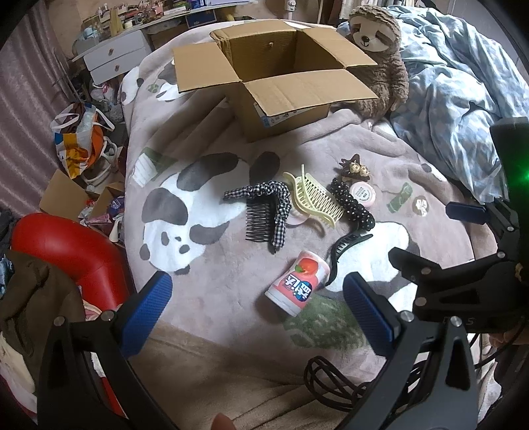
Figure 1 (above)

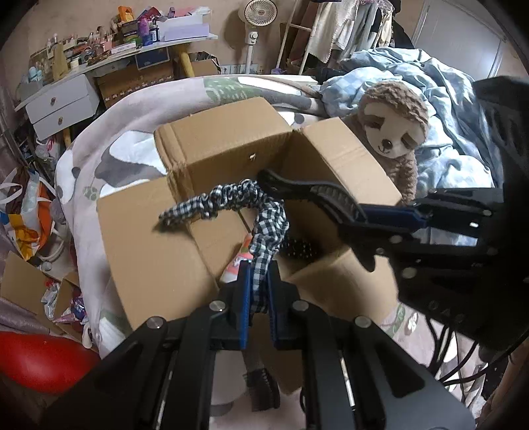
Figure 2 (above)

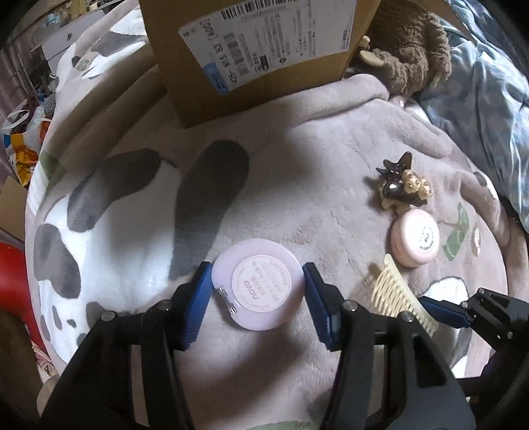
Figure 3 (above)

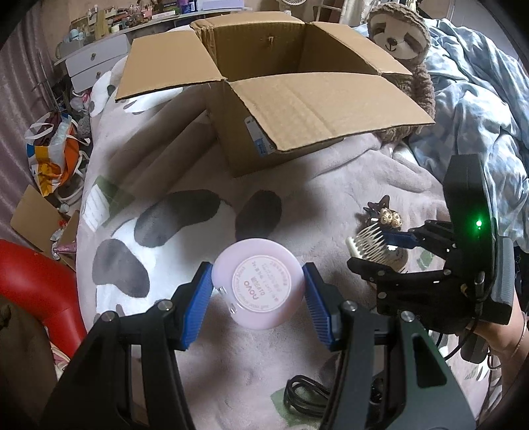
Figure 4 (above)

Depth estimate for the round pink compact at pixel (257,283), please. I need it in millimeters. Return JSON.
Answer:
{"value_mm": 108}
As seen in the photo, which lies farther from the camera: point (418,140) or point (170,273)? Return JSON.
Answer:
{"value": "point (418,140)"}
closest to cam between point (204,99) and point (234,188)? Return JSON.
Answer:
{"value": "point (234,188)"}
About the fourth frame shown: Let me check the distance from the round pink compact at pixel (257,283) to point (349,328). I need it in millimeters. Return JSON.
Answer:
{"value_mm": 58}
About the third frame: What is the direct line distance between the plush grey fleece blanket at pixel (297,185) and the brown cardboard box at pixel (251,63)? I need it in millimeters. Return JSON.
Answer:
{"value_mm": 104}
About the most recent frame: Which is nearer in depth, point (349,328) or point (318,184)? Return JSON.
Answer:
{"value": "point (349,328)"}
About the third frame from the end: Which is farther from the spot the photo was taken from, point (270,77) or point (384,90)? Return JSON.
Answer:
{"value": "point (270,77)"}
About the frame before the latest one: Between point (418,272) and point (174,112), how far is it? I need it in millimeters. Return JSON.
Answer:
{"value_mm": 279}
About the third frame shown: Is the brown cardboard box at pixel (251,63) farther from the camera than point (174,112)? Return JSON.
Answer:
{"value": false}
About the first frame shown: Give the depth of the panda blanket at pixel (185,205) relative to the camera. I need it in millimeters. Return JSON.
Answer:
{"value_mm": 347}
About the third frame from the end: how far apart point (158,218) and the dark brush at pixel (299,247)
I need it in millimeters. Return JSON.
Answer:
{"value_mm": 223}
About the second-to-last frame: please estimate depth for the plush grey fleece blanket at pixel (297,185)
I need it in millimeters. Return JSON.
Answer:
{"value_mm": 150}
